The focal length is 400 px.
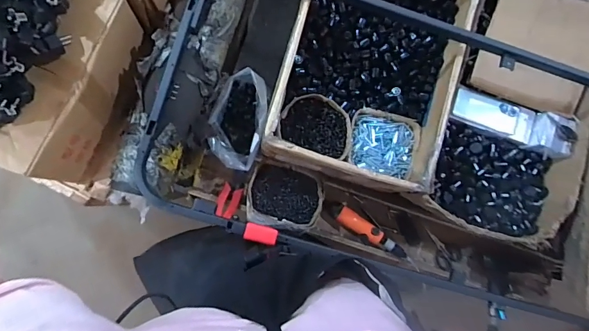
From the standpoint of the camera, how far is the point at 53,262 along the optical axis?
1.597m

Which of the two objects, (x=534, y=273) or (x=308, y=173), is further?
(x=534, y=273)

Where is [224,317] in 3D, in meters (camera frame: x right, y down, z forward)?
(-0.064, 0.140, 0.370)

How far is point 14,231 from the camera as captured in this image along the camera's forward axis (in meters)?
1.484

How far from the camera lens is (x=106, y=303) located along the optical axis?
143.8cm

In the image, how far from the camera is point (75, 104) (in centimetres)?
66.0

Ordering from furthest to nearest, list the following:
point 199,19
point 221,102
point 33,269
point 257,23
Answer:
point 33,269 → point 257,23 → point 221,102 → point 199,19

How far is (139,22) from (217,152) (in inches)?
11.55

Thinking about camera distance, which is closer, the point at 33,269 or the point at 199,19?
the point at 199,19

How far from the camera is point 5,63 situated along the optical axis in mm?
577

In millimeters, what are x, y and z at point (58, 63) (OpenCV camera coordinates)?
(-388, -167, 656)

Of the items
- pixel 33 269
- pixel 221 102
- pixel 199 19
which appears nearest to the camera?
pixel 199 19

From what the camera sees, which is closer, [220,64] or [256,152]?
[220,64]

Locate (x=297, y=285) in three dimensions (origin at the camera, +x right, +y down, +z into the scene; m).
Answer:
(0.004, 0.159, 0.531)

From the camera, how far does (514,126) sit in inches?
37.01

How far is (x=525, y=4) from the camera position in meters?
0.929

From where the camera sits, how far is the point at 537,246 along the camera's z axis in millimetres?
825

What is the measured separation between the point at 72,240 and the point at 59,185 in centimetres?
88.0

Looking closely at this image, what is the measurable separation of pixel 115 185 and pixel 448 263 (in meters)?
0.785

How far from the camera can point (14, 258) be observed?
1497mm

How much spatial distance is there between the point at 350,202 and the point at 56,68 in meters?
0.672

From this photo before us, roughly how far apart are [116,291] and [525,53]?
1.444 m

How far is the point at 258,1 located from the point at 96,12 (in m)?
0.422
